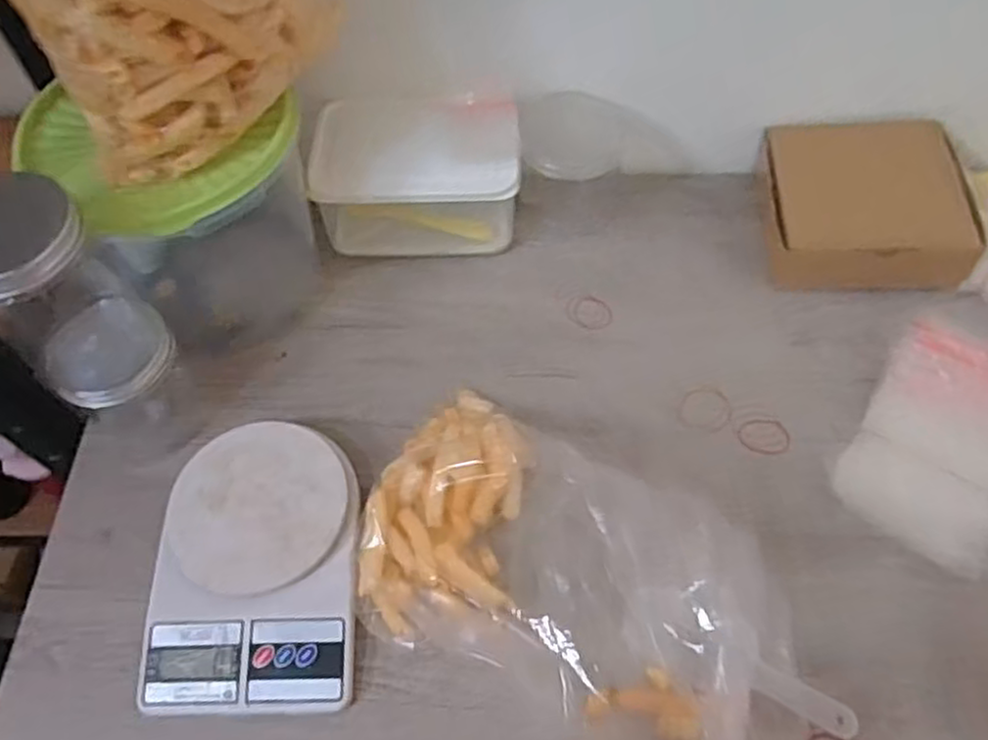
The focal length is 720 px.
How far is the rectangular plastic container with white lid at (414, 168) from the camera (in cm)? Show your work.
Endpoints: (306, 177), (522, 177)
True size: about 20.3 cm
Apparent size = 522 - 306 = 216 px
Distance from the camera = focal length * true size / apparent size = 720 * 20.3 / 216 = 67.7 cm
